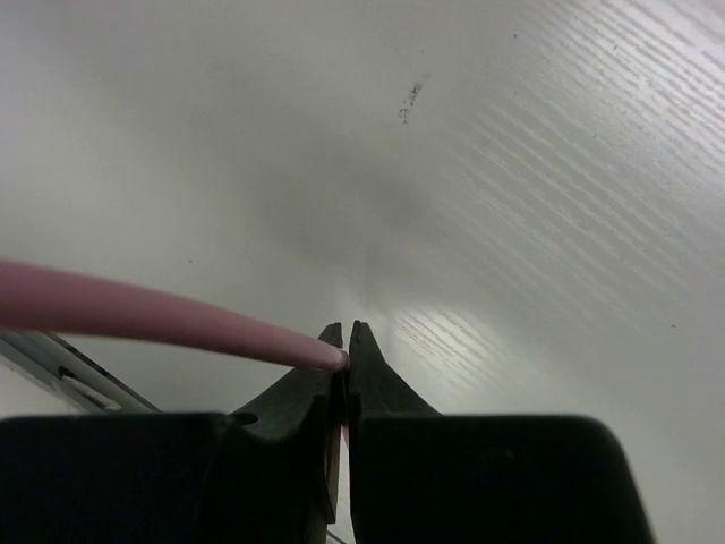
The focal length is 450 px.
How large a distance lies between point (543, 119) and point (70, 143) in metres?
0.184

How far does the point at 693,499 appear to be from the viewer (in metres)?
0.178

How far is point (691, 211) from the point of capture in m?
0.144

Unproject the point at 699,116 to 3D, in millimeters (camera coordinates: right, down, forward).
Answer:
(102, -49, 135)

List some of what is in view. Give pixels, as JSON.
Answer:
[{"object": "thin pink cable", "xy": [148, 316]}]

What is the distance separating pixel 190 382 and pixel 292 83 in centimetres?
14.4

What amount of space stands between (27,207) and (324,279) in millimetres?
141

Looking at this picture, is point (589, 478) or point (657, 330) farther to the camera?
point (657, 330)

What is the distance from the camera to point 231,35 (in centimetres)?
15.6

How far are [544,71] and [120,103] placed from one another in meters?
0.156

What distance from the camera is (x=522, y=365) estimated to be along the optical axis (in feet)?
0.571

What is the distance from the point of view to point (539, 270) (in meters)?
0.161

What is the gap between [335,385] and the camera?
91 millimetres

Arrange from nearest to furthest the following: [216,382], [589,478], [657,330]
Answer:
[589,478] < [657,330] < [216,382]

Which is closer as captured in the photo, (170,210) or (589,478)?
(589,478)

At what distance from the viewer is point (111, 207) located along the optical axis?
7.47 inches

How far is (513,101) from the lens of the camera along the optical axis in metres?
0.144

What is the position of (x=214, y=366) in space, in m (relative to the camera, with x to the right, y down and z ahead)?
(-0.069, 0.042, 0.207)
